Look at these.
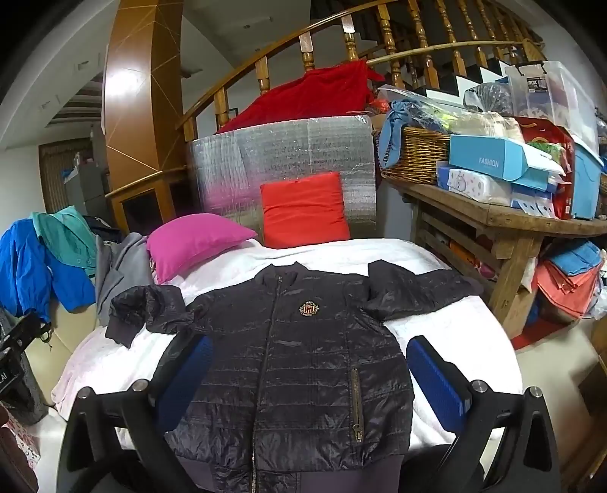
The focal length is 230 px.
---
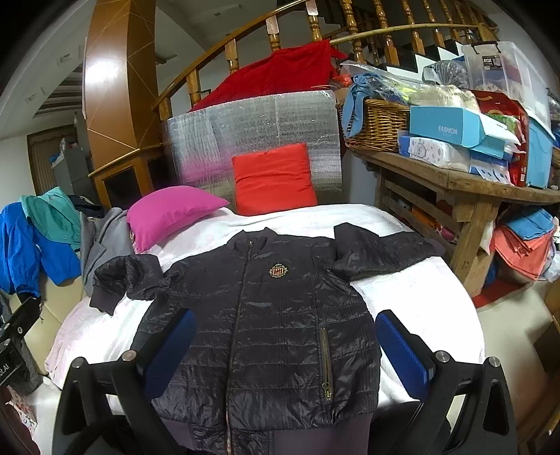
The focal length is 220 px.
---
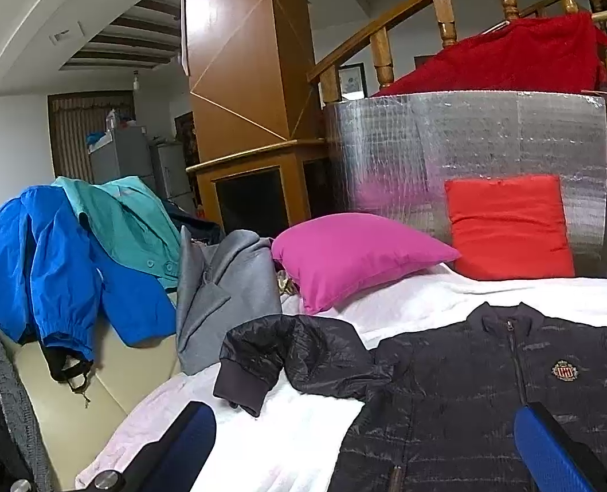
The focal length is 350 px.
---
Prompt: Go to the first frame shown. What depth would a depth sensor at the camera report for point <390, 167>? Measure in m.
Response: The distance between the camera and point <390, 167> comes out to 0.778 m.

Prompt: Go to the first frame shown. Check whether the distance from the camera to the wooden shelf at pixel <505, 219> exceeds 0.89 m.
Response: Nope

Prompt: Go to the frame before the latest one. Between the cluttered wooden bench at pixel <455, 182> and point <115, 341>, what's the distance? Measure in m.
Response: Point <115, 341> lies at a distance from the cluttered wooden bench at pixel <455, 182> of about 0.964 m.

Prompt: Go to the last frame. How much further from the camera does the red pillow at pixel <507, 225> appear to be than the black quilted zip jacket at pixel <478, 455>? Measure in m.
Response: With the black quilted zip jacket at pixel <478, 455> set to zero depth, the red pillow at pixel <507, 225> sits at 0.637 m.

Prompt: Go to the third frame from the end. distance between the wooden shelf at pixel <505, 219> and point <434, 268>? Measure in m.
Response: Between the wooden shelf at pixel <505, 219> and point <434, 268>, the distance is 0.320 m.

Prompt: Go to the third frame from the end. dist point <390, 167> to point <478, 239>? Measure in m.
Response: The distance separating point <390, 167> and point <478, 239> is roughly 0.471 m.

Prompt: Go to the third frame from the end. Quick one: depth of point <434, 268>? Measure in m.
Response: Point <434, 268> has a depth from the camera of 0.709 m.

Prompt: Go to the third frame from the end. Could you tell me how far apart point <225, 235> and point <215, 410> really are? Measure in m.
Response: Going straight from point <225, 235> to point <215, 410> covers 0.624 m.

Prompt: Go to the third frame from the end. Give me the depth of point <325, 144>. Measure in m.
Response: The depth of point <325, 144> is 1.074 m.

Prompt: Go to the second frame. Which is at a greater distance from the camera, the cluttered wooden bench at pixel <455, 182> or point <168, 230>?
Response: Of the cluttered wooden bench at pixel <455, 182> and point <168, 230>, the one with the larger depth is point <168, 230>.

